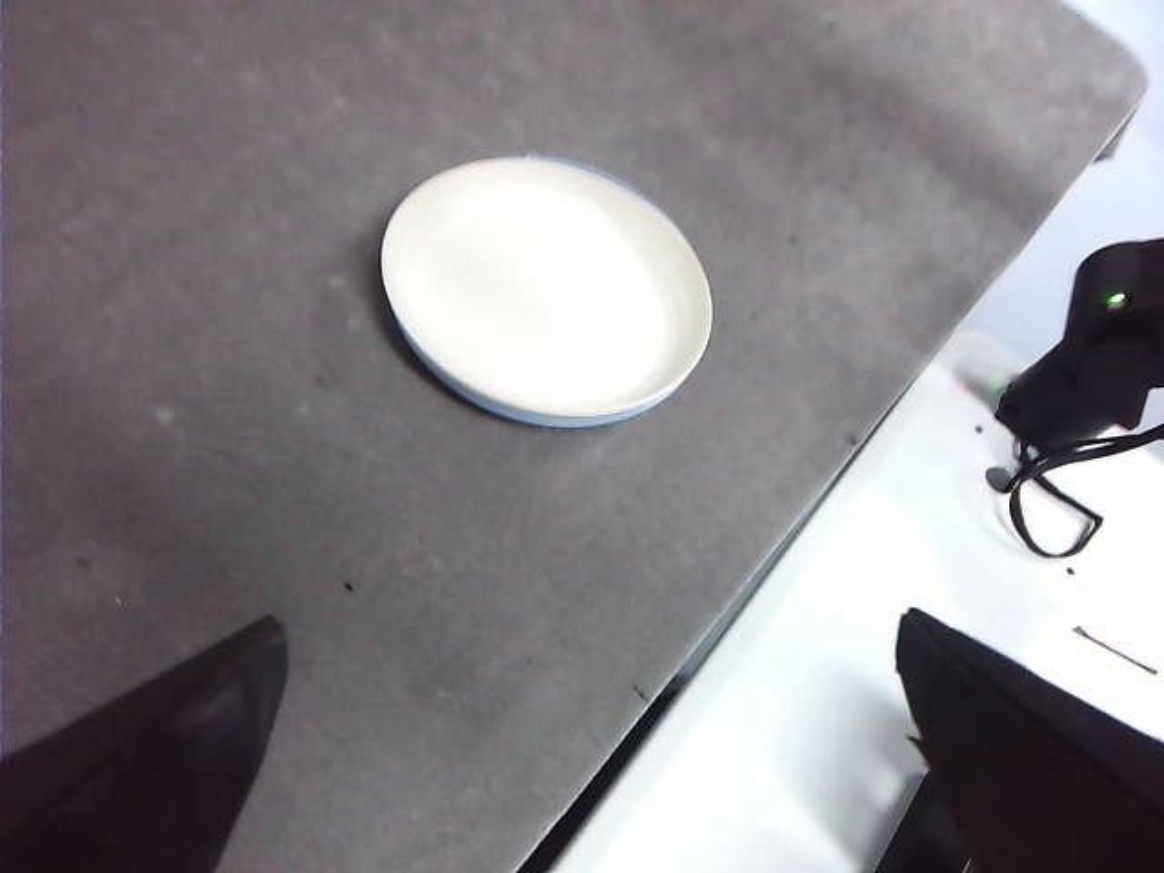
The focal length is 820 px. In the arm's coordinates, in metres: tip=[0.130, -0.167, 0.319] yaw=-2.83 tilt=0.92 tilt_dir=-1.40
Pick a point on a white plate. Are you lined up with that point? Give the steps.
White plate: pixel (548, 291)
Where the gripper would land if it went straight down: (480, 847)
Gap right in the image ≈ 0.019 m
Gap up in the image ≈ 0.313 m
Image right, in the arm's axes = (cos(yaw), sin(yaw)) = (cos(-2.83), sin(-2.83)) = (-0.952, -0.307)
Image up, in the arm's axes = (-sin(yaw), cos(yaw)) = (0.307, -0.952)
Move = gap right × image right + gap up × image up = 0.019 × (-0.952, -0.307) + 0.313 × (0.307, -0.952) = (0.078, -0.304) m
New position = tip + move = (0.130, -0.167) + (0.078, -0.304) = (0.208, -0.471) m
Length of the move = √(0.078² + (-0.304)²) = 0.314 m
Lined up (within 0.02 m)? 0.314 ≥ 0.02, so no
